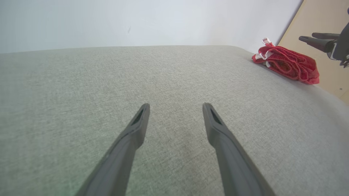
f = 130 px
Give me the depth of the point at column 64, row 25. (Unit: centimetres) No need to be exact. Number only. 34
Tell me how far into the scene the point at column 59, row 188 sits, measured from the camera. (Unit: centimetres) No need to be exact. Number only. 7
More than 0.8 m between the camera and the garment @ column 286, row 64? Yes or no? No.
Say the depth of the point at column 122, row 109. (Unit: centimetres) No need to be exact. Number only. 13
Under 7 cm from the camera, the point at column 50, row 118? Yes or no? No.
